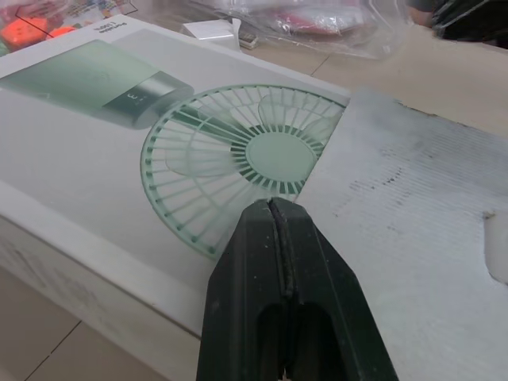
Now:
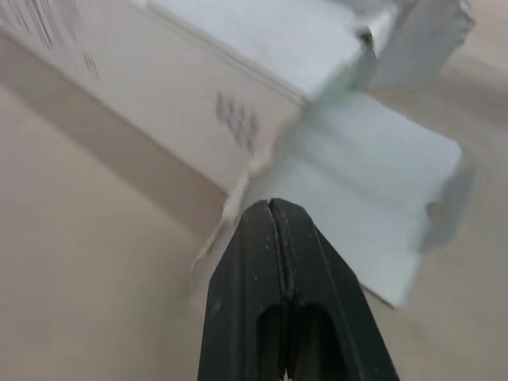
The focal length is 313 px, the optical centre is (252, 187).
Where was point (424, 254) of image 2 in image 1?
out of view
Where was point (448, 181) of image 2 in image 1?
out of view
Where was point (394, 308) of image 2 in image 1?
out of view
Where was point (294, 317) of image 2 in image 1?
on the gripper
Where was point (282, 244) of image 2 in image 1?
on the gripper
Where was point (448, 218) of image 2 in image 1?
out of view
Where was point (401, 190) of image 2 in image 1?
out of view
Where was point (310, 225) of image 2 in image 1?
on the gripper
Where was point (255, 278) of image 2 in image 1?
on the gripper
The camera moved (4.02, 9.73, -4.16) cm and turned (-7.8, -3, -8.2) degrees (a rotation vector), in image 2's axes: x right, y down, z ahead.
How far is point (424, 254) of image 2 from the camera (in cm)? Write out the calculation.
In image 1: out of view, so can't triangulate
Estimated depth ≈ 17.9 cm
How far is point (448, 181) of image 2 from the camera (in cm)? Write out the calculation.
In image 1: out of view, so can't triangulate
Estimated depth ≈ 21.6 cm
